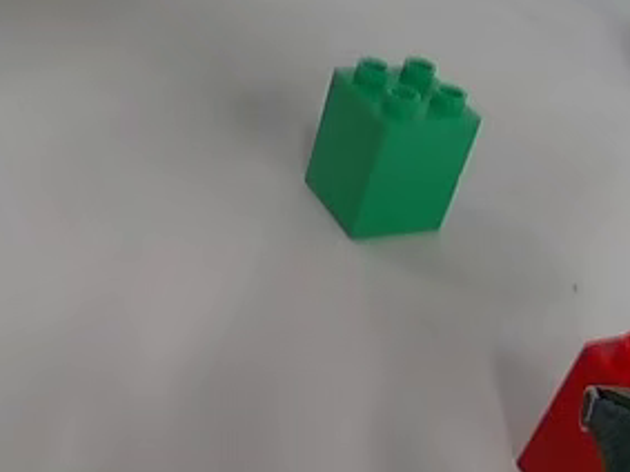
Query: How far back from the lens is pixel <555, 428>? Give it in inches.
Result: 7.5in
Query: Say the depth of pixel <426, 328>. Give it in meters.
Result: 0.235m
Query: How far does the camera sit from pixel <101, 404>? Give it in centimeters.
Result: 18.8cm
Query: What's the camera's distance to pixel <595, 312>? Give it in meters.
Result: 0.255m
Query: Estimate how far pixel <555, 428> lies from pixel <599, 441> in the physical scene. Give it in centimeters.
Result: 9.1cm
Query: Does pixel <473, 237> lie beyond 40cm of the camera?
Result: no
